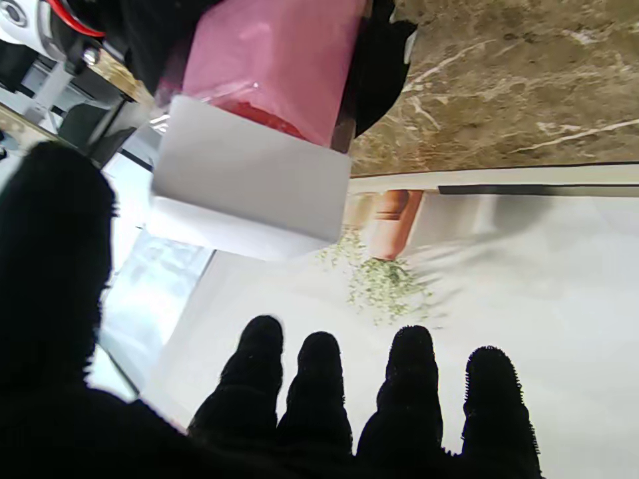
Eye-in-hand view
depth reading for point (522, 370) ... 52.2cm
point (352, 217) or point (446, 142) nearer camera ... point (446, 142)
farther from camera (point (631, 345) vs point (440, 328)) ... point (440, 328)
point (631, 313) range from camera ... 48.1cm
